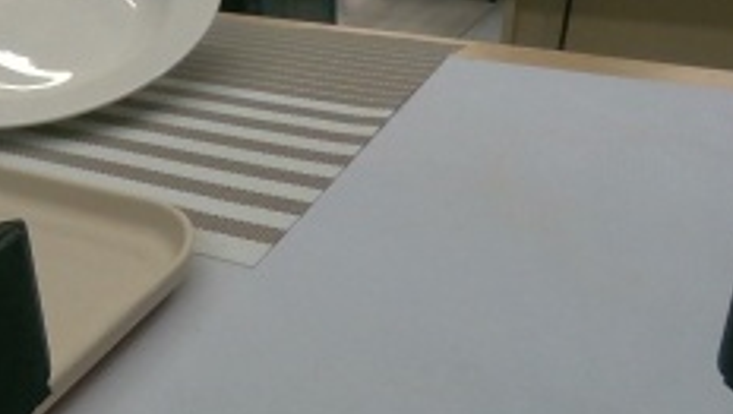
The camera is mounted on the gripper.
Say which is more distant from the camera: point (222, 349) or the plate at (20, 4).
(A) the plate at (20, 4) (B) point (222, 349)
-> A
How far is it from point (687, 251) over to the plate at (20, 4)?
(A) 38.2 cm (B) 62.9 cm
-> A
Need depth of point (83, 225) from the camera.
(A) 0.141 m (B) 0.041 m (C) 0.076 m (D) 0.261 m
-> D
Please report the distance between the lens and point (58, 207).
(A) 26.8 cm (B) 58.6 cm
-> A
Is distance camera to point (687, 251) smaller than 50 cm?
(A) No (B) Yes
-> B
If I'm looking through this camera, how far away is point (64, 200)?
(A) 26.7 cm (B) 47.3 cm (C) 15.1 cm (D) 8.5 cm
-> A
